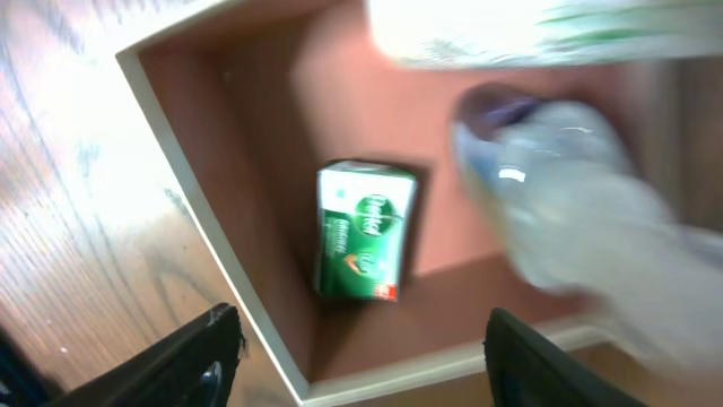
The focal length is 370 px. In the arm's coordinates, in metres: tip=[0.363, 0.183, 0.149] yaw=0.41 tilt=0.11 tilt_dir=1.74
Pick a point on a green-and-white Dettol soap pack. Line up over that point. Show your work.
Green-and-white Dettol soap pack: pixel (367, 190)
Going straight down, the gripper lands at: (353, 190)
Gap right in the picture ≈ 0.008 m
Gap up in the picture ≈ 0.001 m
Picture right, in the arm's axes = (cos(yaw), sin(yaw)) = (cos(0.41), sin(0.41)) = (0.917, 0.399)
Picture up, in the arm's axes = (-sin(yaw), cos(yaw)) = (-0.399, 0.917)
Move = gap right × picture right + gap up × picture up = 0.008 × (0.917, 0.399) + 0.001 × (-0.399, 0.917) = (0.007, 0.004) m
New position = tip + move = (0.363, 0.183) + (0.007, 0.004) = (0.370, 0.187) m
Length of the move = √(0.007² + 0.004²) = 0.008 m
Lined up before moving (within 0.02 m)? 0.008 < 0.02, so yes
